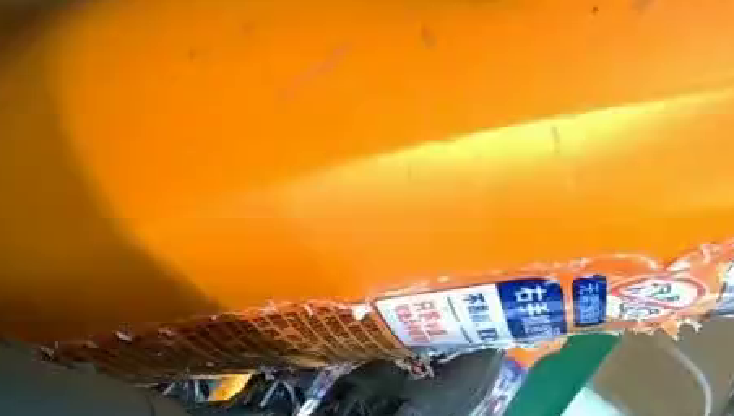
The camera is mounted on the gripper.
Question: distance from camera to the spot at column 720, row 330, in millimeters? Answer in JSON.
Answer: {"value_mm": 746}

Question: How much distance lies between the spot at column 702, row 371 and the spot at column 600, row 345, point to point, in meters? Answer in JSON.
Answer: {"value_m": 0.113}

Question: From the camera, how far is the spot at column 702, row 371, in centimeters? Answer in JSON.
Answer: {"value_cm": 73.6}

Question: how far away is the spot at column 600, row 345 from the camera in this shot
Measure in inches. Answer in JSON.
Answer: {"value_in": 29.2}

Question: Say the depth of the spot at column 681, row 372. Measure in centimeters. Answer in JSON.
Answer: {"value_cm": 74.2}

